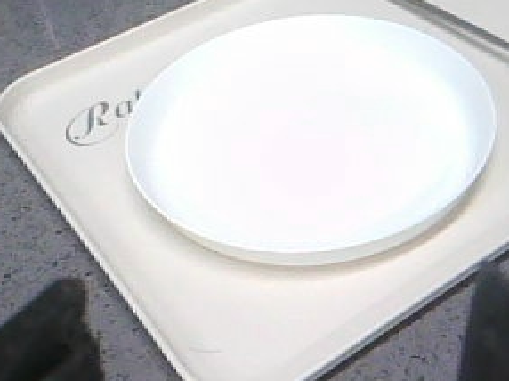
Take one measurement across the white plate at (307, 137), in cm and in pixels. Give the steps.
True size ≈ 18.0 cm
Opposite edges: (127, 140), (492, 140)
Size in the image = 492 − 127 = 365 px
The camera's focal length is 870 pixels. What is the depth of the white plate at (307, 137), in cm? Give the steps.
Depth = focal length × true size ÷ size in the image = 870 × 18.0 ÷ 365 = 42.9 cm
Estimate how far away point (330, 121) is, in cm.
45.7
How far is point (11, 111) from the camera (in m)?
0.492
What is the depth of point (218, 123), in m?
0.465
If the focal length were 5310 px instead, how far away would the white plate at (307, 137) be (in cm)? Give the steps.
Depth = focal length × true size ÷ size in the image = 5310 × 18.0 ÷ 365 = 261.9 cm
